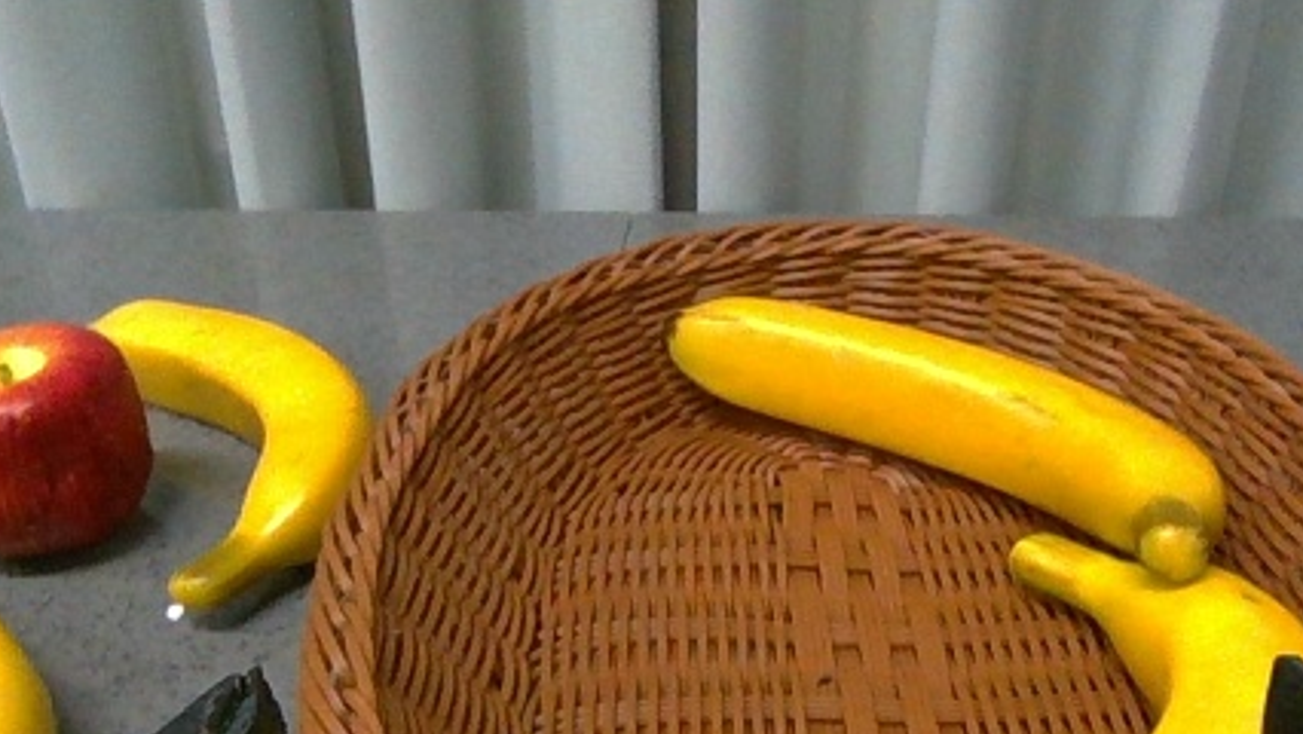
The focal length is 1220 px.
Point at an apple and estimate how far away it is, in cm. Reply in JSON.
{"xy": [29, 451], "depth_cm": 35.6}
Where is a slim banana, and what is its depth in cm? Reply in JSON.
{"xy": [952, 405], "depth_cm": 36.8}
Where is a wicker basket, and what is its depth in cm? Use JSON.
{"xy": [686, 689], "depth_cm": 31.5}
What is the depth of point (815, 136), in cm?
65.6
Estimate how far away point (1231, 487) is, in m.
0.35
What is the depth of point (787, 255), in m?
0.42
